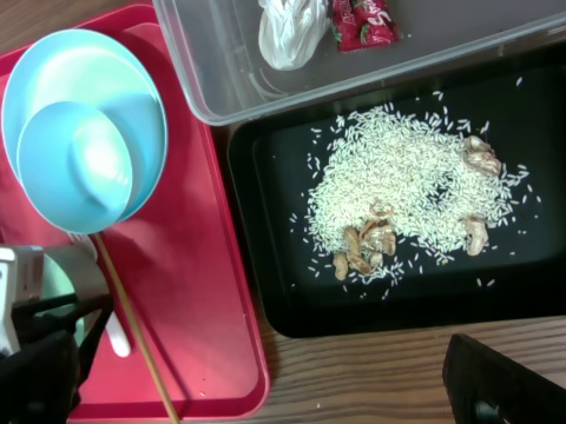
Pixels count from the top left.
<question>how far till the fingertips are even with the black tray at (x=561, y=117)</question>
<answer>Looks like 8.3 inches.</answer>
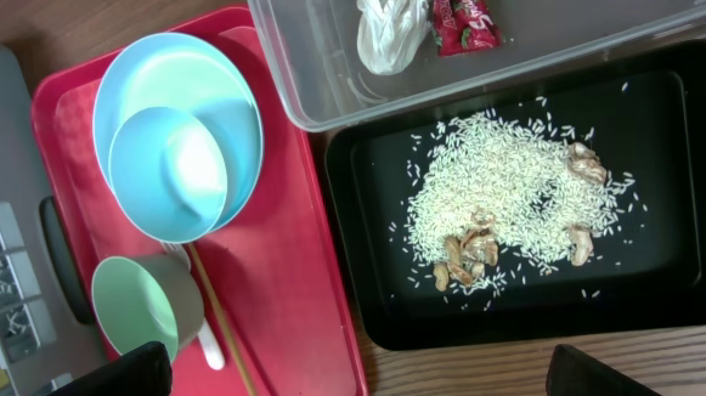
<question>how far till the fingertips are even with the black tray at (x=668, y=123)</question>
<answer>Looks like 8.3 inches.</answer>
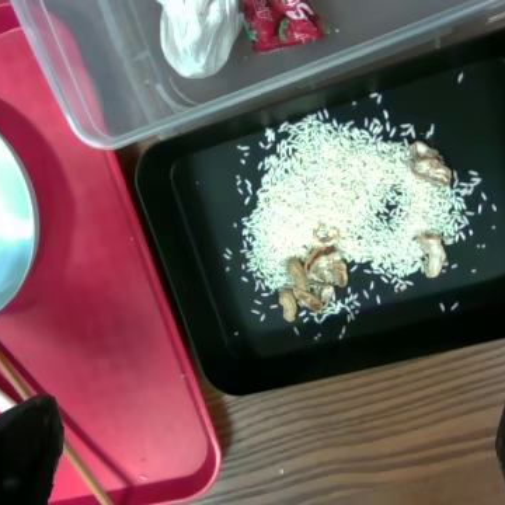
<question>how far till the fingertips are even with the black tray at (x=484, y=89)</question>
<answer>Looks like 9.7 inches.</answer>
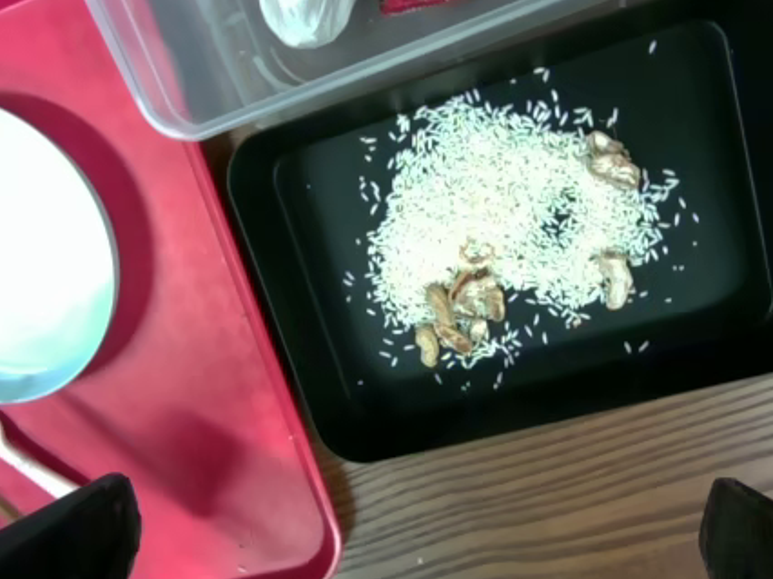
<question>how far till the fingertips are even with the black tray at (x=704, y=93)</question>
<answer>Looks like 9.5 inches.</answer>
